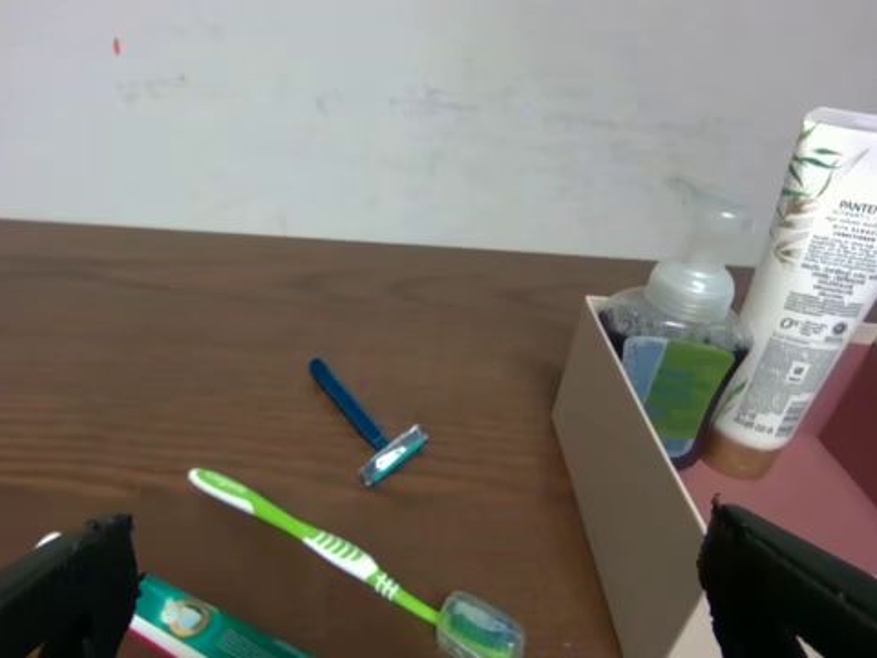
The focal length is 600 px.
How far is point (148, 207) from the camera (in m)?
0.583
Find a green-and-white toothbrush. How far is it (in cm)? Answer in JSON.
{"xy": [479, 618], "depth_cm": 24.4}
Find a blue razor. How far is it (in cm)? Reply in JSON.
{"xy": [393, 450], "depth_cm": 33.5}
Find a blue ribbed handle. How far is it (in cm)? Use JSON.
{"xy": [349, 404], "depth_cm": 37.4}
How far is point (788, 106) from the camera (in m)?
0.573
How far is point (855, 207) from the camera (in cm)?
28.5
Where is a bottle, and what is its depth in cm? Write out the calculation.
Location: (682, 339)
Endpoints: (618, 294), (743, 353)
Size in pixels = √((743 − 618)² + (353 − 294)²) = 138 px
True size ≈ 7.1 cm
Depth = focal length × true size ÷ size in pixels = 600 × 7.1 ÷ 138 = 30.9 cm
